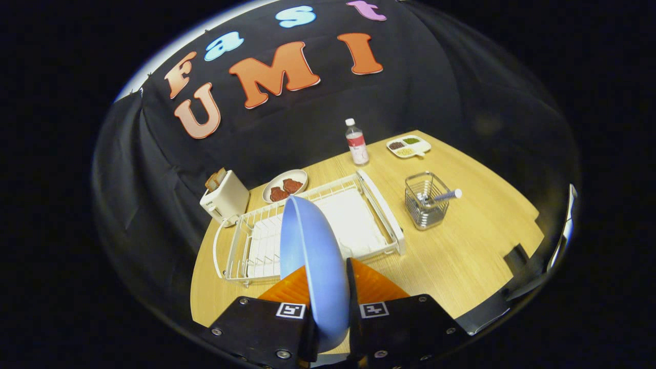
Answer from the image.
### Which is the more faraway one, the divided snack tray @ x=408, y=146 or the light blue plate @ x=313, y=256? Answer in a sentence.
It would be the divided snack tray.

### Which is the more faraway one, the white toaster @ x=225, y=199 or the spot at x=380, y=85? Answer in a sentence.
It would be the spot at x=380, y=85.

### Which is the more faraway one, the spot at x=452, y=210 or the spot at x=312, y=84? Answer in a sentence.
It would be the spot at x=312, y=84.

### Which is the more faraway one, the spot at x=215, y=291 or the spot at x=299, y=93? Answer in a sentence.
It would be the spot at x=299, y=93.

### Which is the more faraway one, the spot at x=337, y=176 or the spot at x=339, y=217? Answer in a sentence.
It would be the spot at x=337, y=176.

